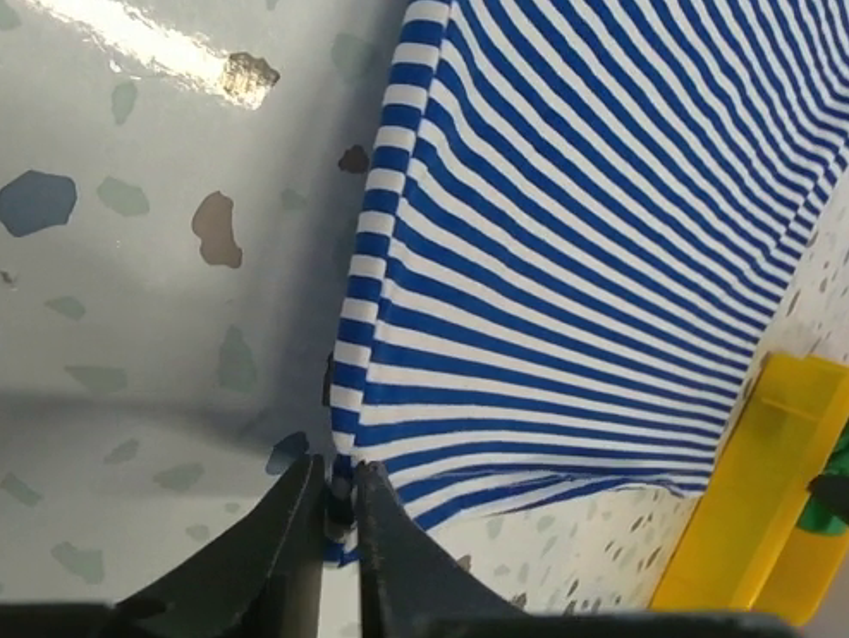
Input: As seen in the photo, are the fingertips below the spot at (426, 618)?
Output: no
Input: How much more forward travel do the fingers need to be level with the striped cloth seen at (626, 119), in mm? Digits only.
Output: 141
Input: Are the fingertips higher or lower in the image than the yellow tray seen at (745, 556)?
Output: higher
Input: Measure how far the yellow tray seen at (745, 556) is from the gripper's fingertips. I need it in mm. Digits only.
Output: 432
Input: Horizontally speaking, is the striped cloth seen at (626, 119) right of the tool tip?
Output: yes
